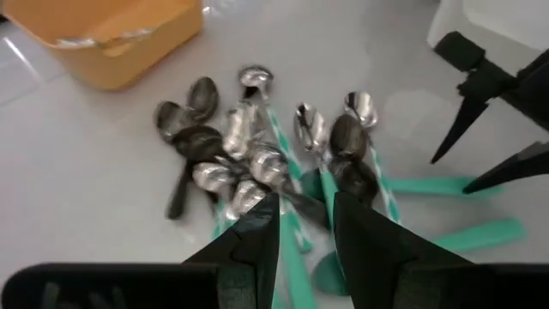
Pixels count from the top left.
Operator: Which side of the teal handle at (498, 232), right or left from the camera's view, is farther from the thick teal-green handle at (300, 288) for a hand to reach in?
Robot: Right
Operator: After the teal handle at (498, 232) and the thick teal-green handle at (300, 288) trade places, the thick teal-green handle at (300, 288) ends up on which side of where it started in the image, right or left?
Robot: Right
